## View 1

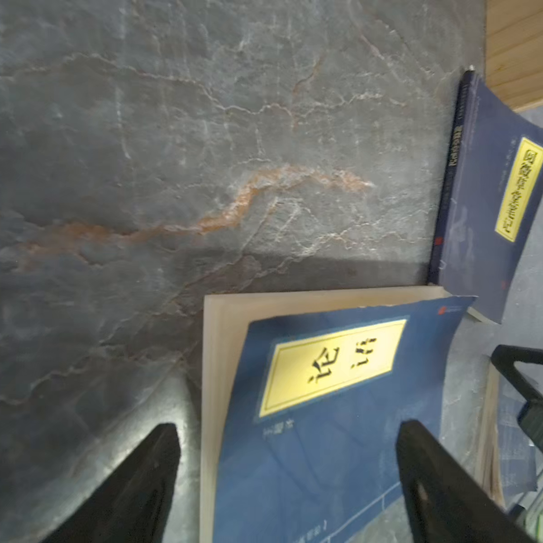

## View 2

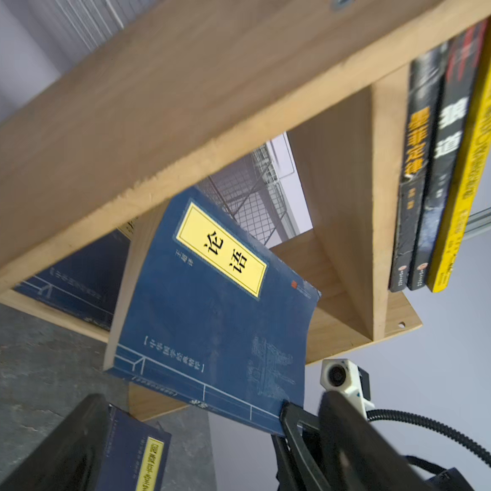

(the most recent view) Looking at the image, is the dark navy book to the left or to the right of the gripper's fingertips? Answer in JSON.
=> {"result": "left"}
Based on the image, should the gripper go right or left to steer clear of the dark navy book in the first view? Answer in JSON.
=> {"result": "left"}
